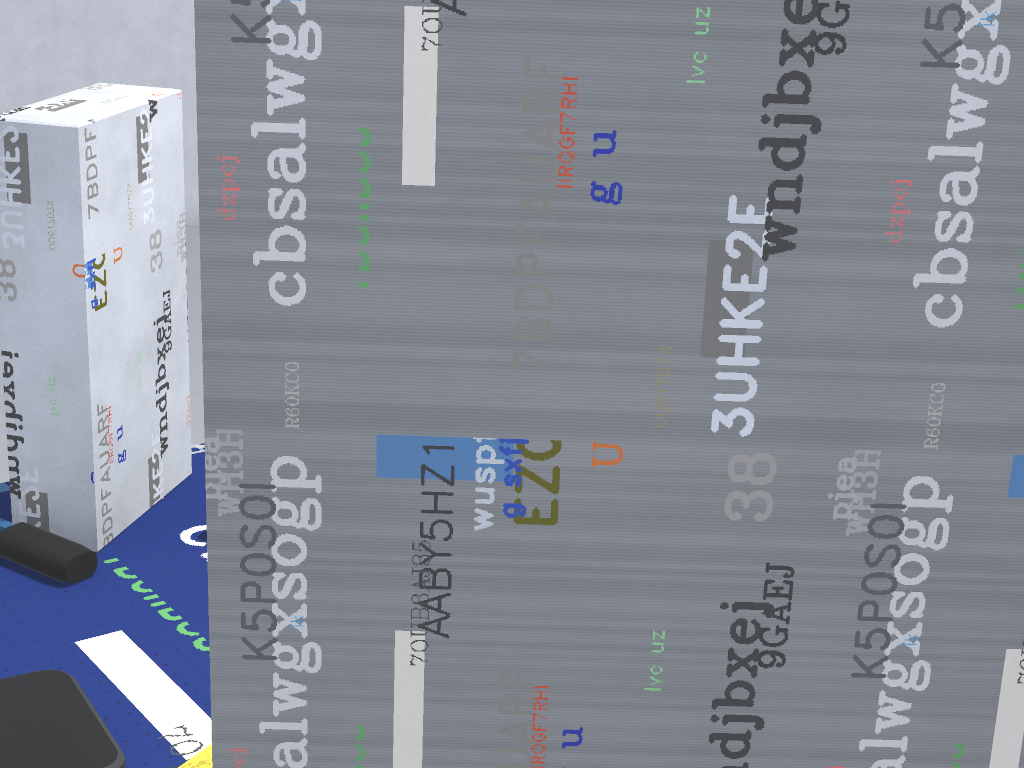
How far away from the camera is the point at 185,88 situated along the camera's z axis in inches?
156.82

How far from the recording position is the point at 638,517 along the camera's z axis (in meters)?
0.296

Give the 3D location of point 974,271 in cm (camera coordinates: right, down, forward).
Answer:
(7.6, -1.8, 28.2)

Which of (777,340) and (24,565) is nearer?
(777,340)

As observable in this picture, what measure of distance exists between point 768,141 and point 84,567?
457 mm

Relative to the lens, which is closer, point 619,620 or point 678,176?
point 678,176

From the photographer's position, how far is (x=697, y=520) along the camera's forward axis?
0.973ft

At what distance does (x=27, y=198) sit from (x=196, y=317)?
2.778 metres

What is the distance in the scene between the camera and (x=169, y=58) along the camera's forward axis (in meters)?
3.963

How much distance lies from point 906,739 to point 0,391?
9.208ft

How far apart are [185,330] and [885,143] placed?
1.693 feet

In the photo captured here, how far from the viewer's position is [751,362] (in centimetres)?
28.7

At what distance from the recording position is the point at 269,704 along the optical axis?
30.8 centimetres

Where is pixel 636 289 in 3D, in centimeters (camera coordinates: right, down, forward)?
(2.0, -1.5, 28.3)

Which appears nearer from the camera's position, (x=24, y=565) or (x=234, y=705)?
(x=234, y=705)

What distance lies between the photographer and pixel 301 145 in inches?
10.82

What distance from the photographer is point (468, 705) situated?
12.13 inches
